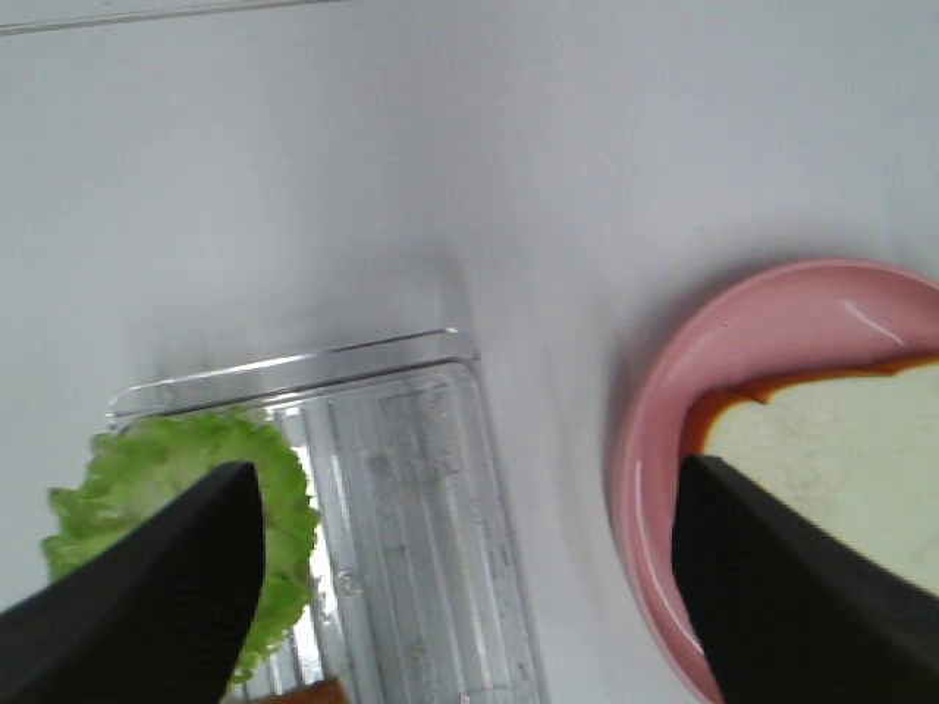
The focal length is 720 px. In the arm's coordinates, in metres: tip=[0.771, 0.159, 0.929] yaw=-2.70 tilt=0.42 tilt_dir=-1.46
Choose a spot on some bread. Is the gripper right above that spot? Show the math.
Bread: pixel (839, 440)
Spot straight below the gripper: (393, 404)
Gap right in the image ≈ 0.190 m
Gap up in the image ≈ -0.012 m
Image right, in the arm's axes = (cos(yaw), sin(yaw)) = (cos(-2.70), sin(-2.70)) = (-0.904, -0.427)
Image up, in the arm's axes = (-sin(yaw), cos(yaw)) = (0.427, -0.904)
Move = gap right × image right + gap up × image up = 0.190 × (-0.904, -0.427) + (-0.012) × (0.427, -0.904) = (-0.177, -0.070) m
New position = tip + move = (0.771, 0.159) + (-0.177, -0.070) = (0.594, 0.089) m
Length of the move = √((-0.177)² + (-0.070)²) = 0.190 m
Lined up (within 0.02 m)? 0.190 ≥ 0.02, so no
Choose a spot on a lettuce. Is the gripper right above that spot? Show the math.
Lettuce: pixel (141, 468)
Spot straight below the gripper: (393, 404)
Gap right in the image ≈ -0.089 m
Gap up in the image ≈ -0.017 m
Image right, in the arm's axes = (cos(yaw), sin(yaw)) = (cos(-2.70), sin(-2.70)) = (-0.904, -0.427)
Image up, in the arm's axes = (-sin(yaw), cos(yaw)) = (0.427, -0.904)
Move = gap right × image right + gap up × image up = -0.089 × (-0.904, -0.427) + (-0.017) × (0.427, -0.904) = (0.073, 0.053) m
New position = tip + move = (0.771, 0.159) + (0.073, 0.053) = (0.844, 0.212) m
Length of the move = √(0.073² + 0.053²) = 0.090 m
Lined up (within 0.02 m)? 0.090 ≥ 0.02, so no
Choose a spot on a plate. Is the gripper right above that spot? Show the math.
Plate: pixel (813, 314)
Spot straight below the gripper: (393, 404)
Gap right in the image ≈ 0.191 m
Gap up in the image ≈ 0.043 m
Image right, in the arm's axes = (cos(yaw), sin(yaw)) = (cos(-2.70), sin(-2.70)) = (-0.904, -0.427)
Image up, in the arm's axes = (-sin(yaw), cos(yaw)) = (0.427, -0.904)
Move = gap right × image right + gap up × image up = 0.191 × (-0.904, -0.427) + 0.043 × (0.427, -0.904) = (-0.154, -0.120) m
New position = tip + move = (0.771, 0.159) + (-0.154, -0.120) = (0.617, 0.039) m
Length of the move = √((-0.154)² + (-0.120)²) = 0.195 m
Lined up (within 0.02 m)? 0.195 ≥ 0.02, so no
